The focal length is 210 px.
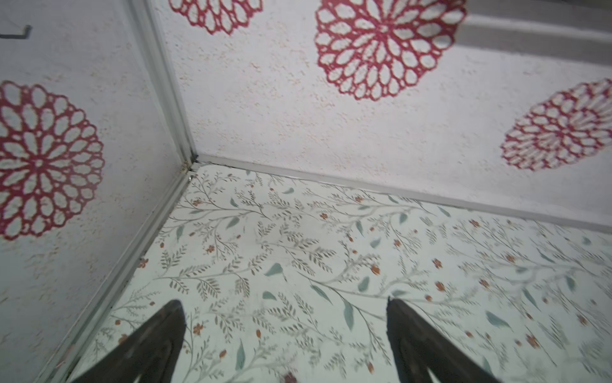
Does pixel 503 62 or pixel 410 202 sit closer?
pixel 503 62

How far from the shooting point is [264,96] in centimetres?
42.6

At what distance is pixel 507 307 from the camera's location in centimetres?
34.2

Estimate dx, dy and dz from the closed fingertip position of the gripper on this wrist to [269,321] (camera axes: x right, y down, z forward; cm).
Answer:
(-2.7, 12.8, 21.8)

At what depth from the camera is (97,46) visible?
30.6 centimetres

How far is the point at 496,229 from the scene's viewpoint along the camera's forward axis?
17.29 inches

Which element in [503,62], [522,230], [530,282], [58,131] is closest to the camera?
[58,131]

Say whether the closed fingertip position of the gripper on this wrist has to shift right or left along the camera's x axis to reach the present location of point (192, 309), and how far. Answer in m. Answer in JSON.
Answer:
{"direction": "left", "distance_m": 0.140}

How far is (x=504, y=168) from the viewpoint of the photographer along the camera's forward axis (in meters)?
0.450

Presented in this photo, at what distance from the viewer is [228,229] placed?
1.325ft

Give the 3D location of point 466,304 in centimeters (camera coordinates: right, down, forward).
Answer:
(28.5, 17.2, 34.1)

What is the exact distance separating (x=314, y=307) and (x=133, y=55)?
19.39 inches

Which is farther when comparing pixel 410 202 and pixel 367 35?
pixel 410 202

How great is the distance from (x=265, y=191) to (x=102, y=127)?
0.955 feet

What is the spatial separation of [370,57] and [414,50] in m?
0.065

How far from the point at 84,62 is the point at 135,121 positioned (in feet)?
0.366

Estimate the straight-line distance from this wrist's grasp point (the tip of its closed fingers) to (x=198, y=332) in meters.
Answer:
0.275

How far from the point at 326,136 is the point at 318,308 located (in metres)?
0.312

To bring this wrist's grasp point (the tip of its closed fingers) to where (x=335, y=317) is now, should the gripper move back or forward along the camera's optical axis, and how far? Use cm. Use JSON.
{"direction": "forward", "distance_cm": 22.5}

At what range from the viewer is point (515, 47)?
31.3 cm

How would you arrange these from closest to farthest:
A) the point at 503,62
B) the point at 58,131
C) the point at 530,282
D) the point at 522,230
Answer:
the point at 58,131 → the point at 503,62 → the point at 530,282 → the point at 522,230

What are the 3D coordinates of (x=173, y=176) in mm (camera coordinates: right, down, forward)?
(-275, -29, 517)

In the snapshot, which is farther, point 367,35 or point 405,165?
point 405,165

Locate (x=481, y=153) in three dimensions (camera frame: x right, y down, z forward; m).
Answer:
(0.394, -0.068, 0.436)

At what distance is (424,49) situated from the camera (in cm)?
33.3

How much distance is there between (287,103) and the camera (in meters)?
0.429

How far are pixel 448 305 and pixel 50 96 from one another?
24.35 inches
